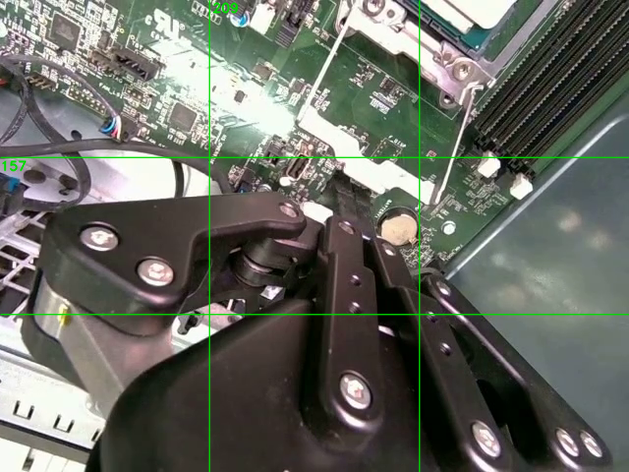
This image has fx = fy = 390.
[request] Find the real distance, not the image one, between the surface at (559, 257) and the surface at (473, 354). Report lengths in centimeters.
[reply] 13 centimeters
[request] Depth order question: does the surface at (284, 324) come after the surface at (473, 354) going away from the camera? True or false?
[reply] False
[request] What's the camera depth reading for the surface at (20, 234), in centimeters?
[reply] 19 centimeters
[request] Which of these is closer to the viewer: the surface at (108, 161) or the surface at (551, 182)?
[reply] The surface at (551, 182)
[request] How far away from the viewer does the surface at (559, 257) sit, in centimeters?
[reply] 20 centimeters
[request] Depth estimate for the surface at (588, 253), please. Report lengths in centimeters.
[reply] 20 centimeters
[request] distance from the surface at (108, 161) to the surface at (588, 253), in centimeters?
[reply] 26 centimeters
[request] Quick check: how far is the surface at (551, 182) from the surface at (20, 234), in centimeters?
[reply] 26 centimeters
